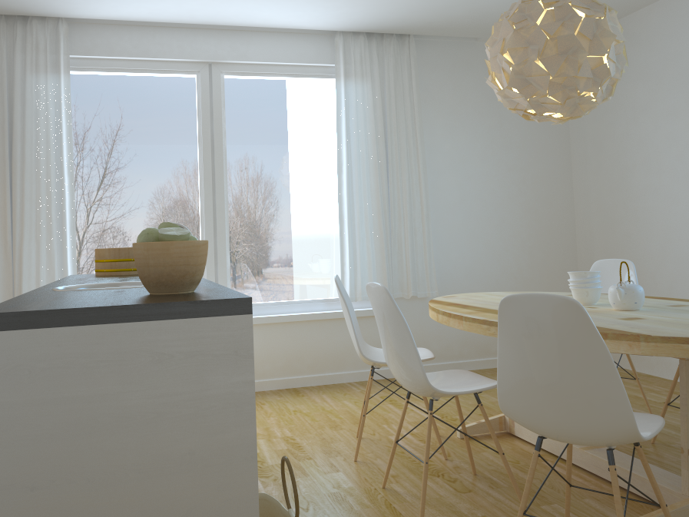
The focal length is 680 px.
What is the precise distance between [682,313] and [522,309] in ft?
3.77

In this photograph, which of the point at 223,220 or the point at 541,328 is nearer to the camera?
the point at 541,328

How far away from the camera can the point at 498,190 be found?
5.67 m

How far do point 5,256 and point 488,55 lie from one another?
132 inches

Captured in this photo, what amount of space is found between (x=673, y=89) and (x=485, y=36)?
59.0 inches

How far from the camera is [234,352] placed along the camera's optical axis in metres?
1.61

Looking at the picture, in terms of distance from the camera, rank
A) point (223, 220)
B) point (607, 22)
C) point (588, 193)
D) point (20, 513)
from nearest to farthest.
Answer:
point (20, 513) → point (607, 22) → point (223, 220) → point (588, 193)

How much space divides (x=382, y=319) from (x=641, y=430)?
1039 millimetres

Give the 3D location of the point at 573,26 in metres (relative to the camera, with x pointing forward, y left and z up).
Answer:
(2.87, -0.98, 0.99)

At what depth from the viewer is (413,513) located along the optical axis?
276cm

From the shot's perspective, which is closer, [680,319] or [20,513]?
[20,513]

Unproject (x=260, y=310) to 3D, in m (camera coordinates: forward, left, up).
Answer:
(5.15, 0.63, -0.39)

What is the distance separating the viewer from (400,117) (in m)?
5.33

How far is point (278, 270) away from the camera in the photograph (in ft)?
17.1

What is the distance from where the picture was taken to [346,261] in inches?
205

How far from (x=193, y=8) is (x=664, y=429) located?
386 cm

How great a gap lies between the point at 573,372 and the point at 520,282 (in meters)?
3.83

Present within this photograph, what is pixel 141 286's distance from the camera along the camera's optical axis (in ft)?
7.27

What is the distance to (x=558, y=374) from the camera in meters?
2.02

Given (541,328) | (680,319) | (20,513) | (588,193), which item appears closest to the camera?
(20,513)

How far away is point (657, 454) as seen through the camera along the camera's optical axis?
3378 mm

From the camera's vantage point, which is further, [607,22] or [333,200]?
[333,200]

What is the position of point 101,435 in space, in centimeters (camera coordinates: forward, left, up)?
(152, 54, -39)
